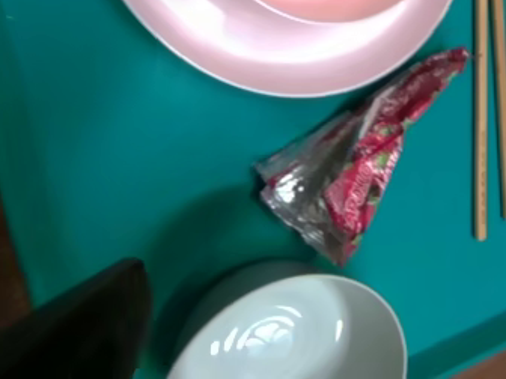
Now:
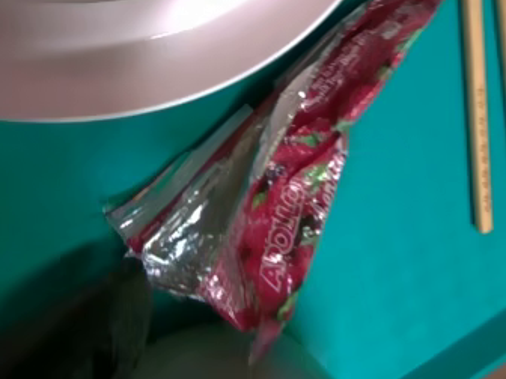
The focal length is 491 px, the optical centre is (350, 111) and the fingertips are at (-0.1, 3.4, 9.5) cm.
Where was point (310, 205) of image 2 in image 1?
[376, 179]
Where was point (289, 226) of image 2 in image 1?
[363, 189]
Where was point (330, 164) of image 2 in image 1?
[391, 156]
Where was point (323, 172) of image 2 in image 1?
[386, 160]
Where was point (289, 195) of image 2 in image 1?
[364, 170]
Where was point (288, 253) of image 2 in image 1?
[360, 206]
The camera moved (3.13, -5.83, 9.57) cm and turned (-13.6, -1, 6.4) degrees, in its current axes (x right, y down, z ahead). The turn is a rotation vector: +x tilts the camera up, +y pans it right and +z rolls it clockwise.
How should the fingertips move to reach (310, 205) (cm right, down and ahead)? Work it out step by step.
Same point in image 1: (376, 179)
Lens distortion: small
Without the rotation = (376, 179) rotated by (13.6, 1, -6.4) degrees = (385, 58)
Shift in y = 58 − 205 = -147 px
Pixels from centre = 58 − 111 = -53 px
Depth = (focal length × move down − pixels from centre × move ahead) / shift = (491 × (-5.83) − (-53) × 9.57) / (-147) = (-2862.53 − (-507.21)) / (-147) = -2355.32 / (-147) = 16.0 cm
Right of the camera = (x − centre x) × depth / focal length = (310 − 350) × 16.0 / 491 = -1.3 cm
Down from the camera = (y − centre y) × depth / focal length = (205 − 111) × 16.0 / 491 = 3.1 cm
From the fingertips = (right, down, depth) − fingertips = (-1.3, 3.1, 16.0) − (-0.1, 3.4, 9.5) = (-1.2, -0.3, 6.5) cm
Is that point where the fingertips would close? no
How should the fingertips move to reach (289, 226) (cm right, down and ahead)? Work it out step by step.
Same point in image 1: (363, 189)
Lens distortion: small
Without the rotation = (363, 189) rotated by (13.6, 1, -6.4) degrees = (373, 70)
Shift in y = 70 − 226 = -156 px
Pixels from centre = 70 − 111 = -41 px
Depth = (focal length × move down − pixels from centre × move ahead) / shift = (491 × (-5.83) − (-41) × 9.57) / (-156) = (-2862.53 − (-392.37)) / (-156) = -2470.16 / (-156) = 15.8 cm
Right of the camera = (x − centre x) × depth / focal length = (289 − 350) × 15.8 / 491 = -2.0 cm
Down from the camera = (y − centre y) × depth / focal length = (226 − 111) × 15.8 / 491 = 3.7 cm
From the fingertips = (right, down, depth) − fingertips = (-2.0, 3.7, 15.8) − (-0.1, 3.4, 9.5) = (-1.9, 0.3, 6.3) cm
Is that point where the fingertips would close? no
